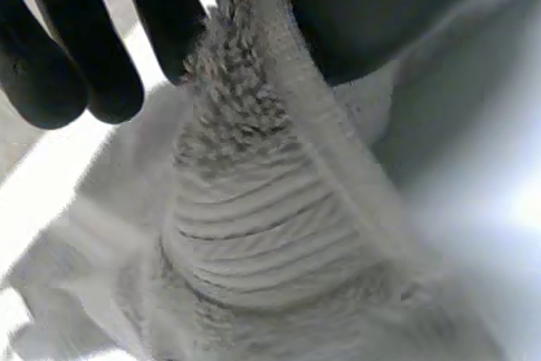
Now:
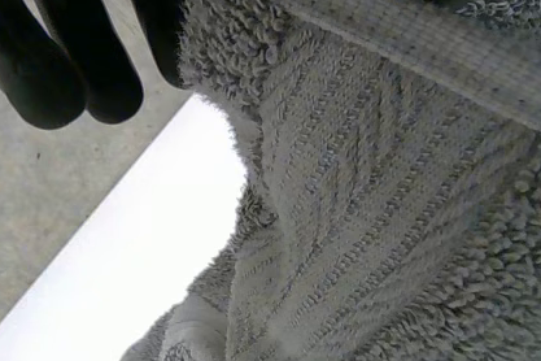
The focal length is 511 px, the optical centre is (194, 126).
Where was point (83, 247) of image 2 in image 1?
out of view
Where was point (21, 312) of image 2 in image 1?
out of view
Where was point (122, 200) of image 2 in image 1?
out of view
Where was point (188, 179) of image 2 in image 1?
[19, 229]
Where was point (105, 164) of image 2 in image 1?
out of view
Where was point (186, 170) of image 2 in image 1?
[19, 219]
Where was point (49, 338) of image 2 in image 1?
out of view
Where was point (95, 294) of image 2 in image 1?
out of view
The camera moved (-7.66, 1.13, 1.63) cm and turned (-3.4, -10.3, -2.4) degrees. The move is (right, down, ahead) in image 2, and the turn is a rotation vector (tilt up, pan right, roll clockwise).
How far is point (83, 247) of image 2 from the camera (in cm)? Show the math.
In image 1: out of view, so can't triangulate
Depth by eye ≈ 59.8 cm
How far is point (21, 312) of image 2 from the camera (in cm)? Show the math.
In image 1: out of view, so can't triangulate
Depth by eye ≈ 59.8 cm
